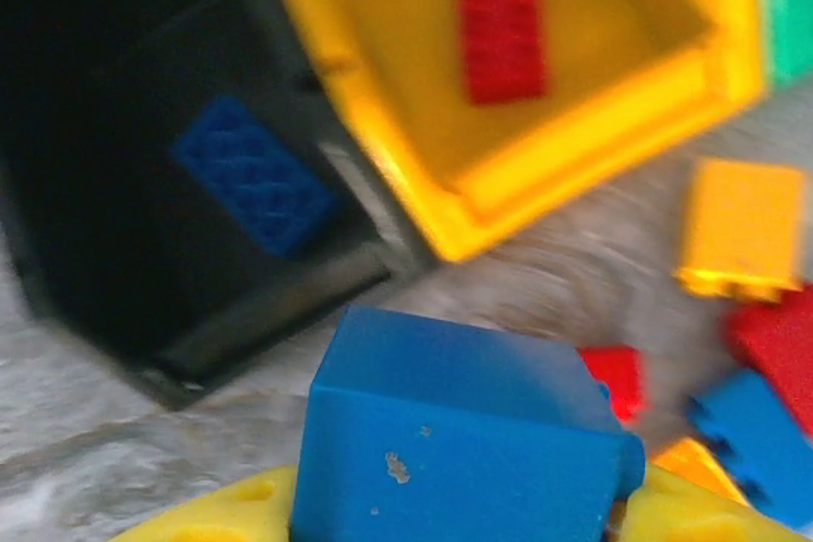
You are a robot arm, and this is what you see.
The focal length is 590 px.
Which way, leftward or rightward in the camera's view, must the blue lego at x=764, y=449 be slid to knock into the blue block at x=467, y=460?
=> Leftward.
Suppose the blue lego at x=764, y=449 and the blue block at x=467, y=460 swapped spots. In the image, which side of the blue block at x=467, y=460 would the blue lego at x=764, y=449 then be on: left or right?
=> Left.
